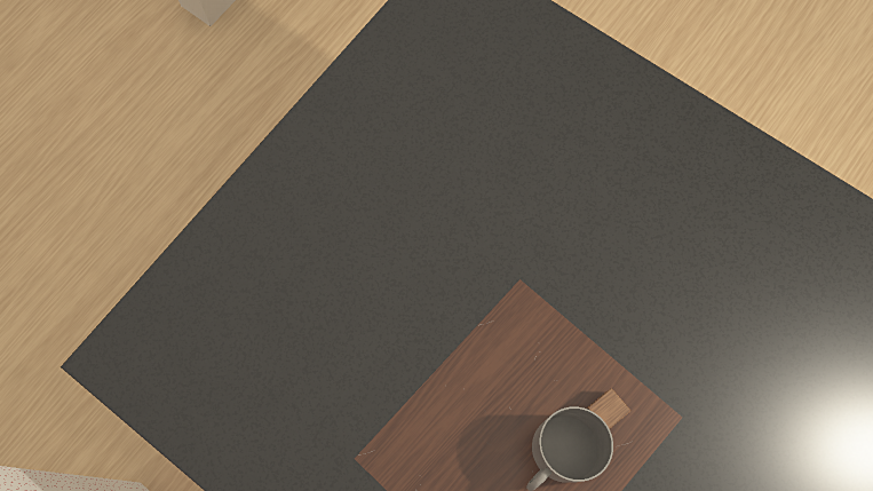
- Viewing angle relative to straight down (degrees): 19
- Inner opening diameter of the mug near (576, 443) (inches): 3.5
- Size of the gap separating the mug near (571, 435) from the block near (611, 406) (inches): 0.3
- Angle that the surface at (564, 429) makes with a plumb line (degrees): 90
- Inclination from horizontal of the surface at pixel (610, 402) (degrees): 0
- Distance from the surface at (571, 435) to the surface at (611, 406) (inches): 2.7
